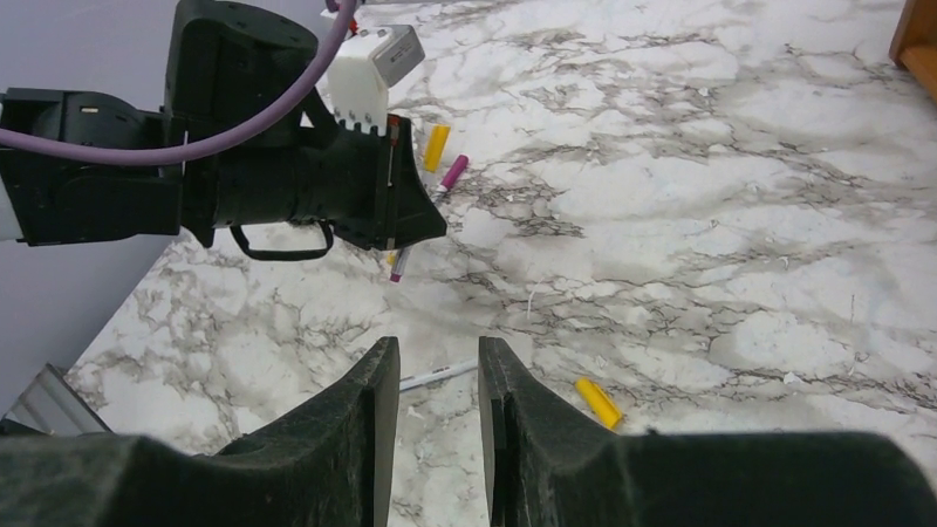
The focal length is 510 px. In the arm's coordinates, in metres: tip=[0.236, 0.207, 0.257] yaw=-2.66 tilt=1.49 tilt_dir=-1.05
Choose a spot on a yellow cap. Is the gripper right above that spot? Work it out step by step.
Yellow cap: at (589, 391)
Where the gripper would land: (591, 503)
Gap right in the image ~ 0.012 m
Gap up in the image ~ 0.072 m
Image right, in the arm's axes = (cos(yaw), sin(yaw)) = (cos(-2.66), sin(-2.66)) = (-0.886, -0.463)
Image up, in the arm's axes = (-sin(yaw), cos(yaw)) = (0.463, -0.886)
Move = gap right * image right + gap up * image up = 0.012 * (-0.886, -0.463) + 0.072 * (0.463, -0.886) = (0.023, -0.069) m
Target = tip + move = (0.236, 0.207) + (0.023, -0.069) = (0.259, 0.138) m
Distance to move = sqrt(0.023**2 + (-0.069)**2) = 0.073 m
Lined up (within 0.02 m)? 0.073 >= 0.02, so no
